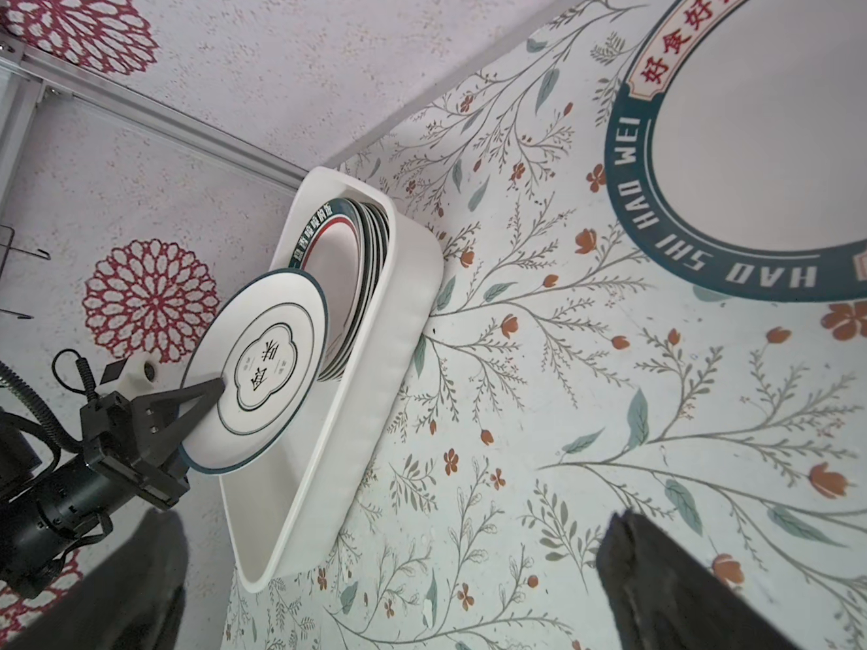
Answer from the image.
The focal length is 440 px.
Give me the range from the camera to the round white teal-rimmed plate located at (261, 347). (Unit: mm) Answer in JSON. -> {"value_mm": 429}
What is the lateral distance, with direction, from the gripper tips to the round white teal-rimmed plate located at (261, 347)? (Unit: mm) Answer in JSON. Positive means right. -> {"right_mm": -135}
